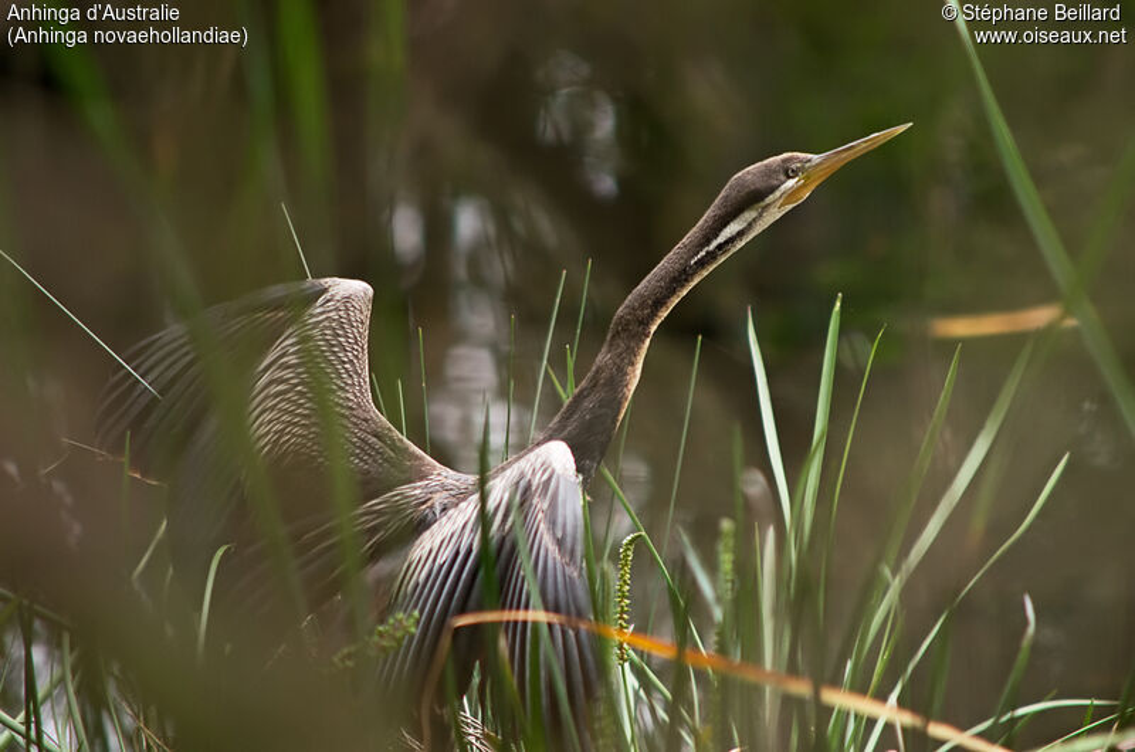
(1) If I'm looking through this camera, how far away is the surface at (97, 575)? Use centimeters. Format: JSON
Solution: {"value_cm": 48.5}
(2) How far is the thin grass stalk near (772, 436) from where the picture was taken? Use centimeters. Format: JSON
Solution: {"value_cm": 78.8}
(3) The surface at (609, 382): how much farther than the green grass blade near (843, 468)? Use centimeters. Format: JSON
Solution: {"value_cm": 25.2}
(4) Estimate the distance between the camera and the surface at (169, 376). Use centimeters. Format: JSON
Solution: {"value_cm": 102.5}
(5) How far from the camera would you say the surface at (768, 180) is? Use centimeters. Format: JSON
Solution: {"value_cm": 103.5}
